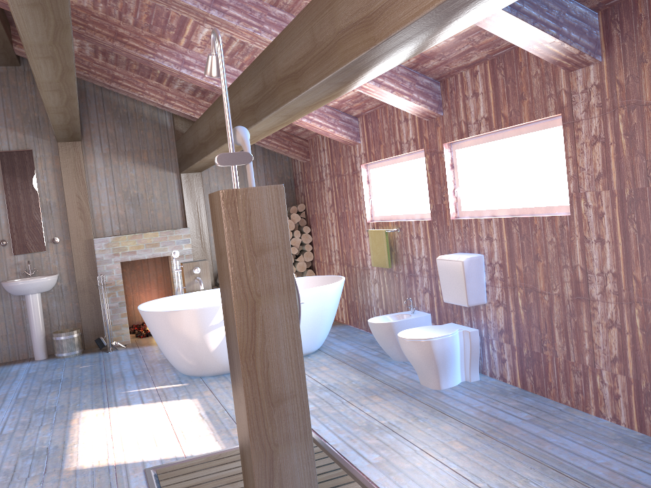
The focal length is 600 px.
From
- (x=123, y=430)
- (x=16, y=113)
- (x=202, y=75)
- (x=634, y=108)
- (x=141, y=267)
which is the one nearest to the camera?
(x=634, y=108)

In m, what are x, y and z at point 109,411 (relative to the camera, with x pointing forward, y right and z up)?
(4.60, -1.66, -1.29)

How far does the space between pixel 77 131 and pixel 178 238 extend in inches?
68.5

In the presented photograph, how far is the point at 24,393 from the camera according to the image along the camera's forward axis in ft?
17.7

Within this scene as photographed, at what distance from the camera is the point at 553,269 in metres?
3.66

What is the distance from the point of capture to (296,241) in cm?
765

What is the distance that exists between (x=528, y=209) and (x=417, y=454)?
1707mm

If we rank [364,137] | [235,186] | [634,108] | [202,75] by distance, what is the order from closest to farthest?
[235,186]
[634,108]
[202,75]
[364,137]

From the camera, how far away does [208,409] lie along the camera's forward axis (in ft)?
14.4

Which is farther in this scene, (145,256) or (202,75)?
(145,256)

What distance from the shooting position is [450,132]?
14.7ft

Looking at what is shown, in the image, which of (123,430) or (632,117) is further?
(123,430)

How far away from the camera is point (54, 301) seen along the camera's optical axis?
7.07 metres

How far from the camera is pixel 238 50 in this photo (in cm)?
509

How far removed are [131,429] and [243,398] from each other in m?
2.14

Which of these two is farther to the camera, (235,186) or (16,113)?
(16,113)

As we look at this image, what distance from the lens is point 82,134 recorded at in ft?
23.5

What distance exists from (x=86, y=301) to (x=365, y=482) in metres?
5.17

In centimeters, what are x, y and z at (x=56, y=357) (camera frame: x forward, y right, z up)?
(681, -306, -129)

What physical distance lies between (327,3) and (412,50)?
0.52 meters

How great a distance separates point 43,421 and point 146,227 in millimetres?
3318

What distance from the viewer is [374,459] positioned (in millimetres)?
3227

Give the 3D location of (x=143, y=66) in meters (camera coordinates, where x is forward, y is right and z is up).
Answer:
(6.34, -1.93, 1.88)
